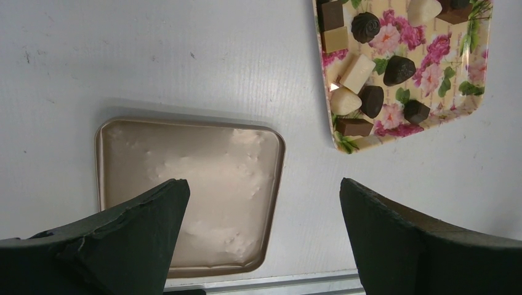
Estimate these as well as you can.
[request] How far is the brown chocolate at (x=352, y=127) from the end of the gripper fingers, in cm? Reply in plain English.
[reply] The distance separating the brown chocolate at (x=352, y=127) from the fingertips is 17.9 cm.
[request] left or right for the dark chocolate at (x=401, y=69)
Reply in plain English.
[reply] To bring the tool in line with the dark chocolate at (x=401, y=69), nudge it right.
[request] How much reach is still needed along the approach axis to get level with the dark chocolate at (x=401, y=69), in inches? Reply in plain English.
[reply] The gripper's remaining advance to be level with the dark chocolate at (x=401, y=69) is 6.8 in.
